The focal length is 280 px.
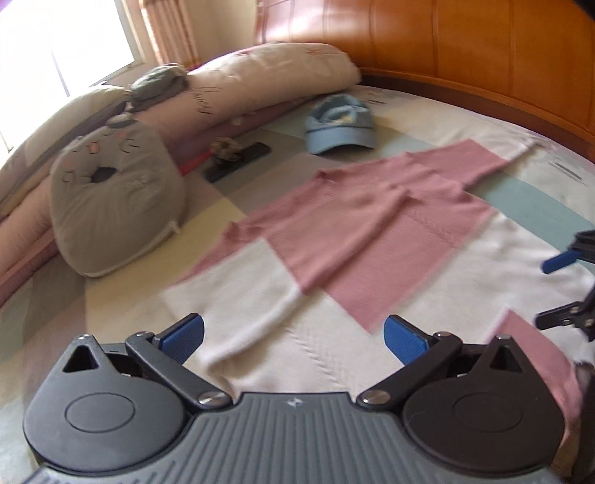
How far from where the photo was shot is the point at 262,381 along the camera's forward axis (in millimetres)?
233

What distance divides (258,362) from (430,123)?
611mm

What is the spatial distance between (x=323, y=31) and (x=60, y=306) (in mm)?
1314

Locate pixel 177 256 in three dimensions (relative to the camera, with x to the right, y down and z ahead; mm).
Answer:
(-169, 8, 377)

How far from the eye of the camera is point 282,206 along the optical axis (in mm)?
394

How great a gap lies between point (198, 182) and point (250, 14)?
5.767 ft

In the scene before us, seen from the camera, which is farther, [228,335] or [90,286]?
[90,286]

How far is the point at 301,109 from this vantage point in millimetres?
710

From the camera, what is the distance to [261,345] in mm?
260

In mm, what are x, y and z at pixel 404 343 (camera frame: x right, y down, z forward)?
(51, 43, 118)

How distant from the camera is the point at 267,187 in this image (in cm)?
45.0

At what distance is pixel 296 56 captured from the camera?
691 mm

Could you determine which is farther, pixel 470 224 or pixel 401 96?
pixel 401 96

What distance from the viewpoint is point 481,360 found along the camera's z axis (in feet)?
0.225

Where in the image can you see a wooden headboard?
(464,40)

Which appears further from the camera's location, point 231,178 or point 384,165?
point 231,178

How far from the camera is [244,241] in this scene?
362 millimetres

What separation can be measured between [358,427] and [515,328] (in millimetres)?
266
